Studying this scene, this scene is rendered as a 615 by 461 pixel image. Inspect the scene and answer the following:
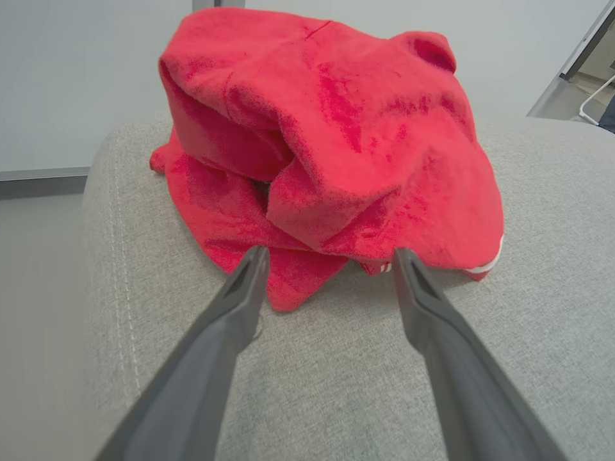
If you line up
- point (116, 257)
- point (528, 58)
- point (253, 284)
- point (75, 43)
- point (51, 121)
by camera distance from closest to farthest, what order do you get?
point (253, 284)
point (116, 257)
point (75, 43)
point (51, 121)
point (528, 58)

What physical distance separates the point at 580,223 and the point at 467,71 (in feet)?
1.978

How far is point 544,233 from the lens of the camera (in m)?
0.273

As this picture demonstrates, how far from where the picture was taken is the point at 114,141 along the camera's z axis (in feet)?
0.963

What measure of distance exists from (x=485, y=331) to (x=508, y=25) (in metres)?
0.819

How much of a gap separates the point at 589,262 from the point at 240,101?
314mm

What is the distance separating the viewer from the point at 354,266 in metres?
0.201

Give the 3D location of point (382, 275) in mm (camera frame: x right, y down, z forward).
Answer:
(49, 29, 200)

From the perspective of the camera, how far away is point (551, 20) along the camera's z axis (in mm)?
723

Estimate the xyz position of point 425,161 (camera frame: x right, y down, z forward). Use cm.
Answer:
(5.6, -3.2, 14.7)

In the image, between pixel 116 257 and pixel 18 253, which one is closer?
pixel 116 257

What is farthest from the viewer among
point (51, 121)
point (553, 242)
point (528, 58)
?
point (528, 58)

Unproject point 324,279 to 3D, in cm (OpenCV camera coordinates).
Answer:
(1.0, 2.7, 17.2)

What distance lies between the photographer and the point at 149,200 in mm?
233

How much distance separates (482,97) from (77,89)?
2.993 ft

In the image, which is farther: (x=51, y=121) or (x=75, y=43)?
(x=51, y=121)

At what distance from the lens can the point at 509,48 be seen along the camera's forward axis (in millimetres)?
743

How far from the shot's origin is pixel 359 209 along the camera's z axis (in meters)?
0.125

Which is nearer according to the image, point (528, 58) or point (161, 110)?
point (161, 110)

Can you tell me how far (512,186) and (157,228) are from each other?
0.333m

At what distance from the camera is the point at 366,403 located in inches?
5.98

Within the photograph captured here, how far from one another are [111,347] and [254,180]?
12.7 cm

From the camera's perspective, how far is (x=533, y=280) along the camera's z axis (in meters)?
0.228
